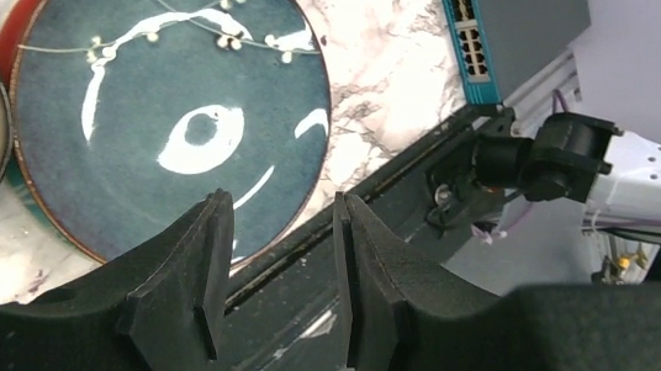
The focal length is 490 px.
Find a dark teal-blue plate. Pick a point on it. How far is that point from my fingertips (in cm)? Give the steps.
Where the fingertips would meet: pixel (283, 205), depth ≈ 14.9 cm
Dark teal-blue plate: pixel (170, 81), depth ≈ 30.8 cm
Forward = object depth - fingertip depth = 30.8 - 14.9 = 15.9 cm
Right of the fingertips ≈ -7.9 cm
Down from the fingertips ≈ -5.8 cm
Straight-line distance = sqrt(forward^2 + right^2 + down^2) = sqrt(15.9^2 + (-7.9)^2 + (-5.8)^2) = 18.7 cm
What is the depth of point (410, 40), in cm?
51.7
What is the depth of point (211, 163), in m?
0.327
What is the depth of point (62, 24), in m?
0.255
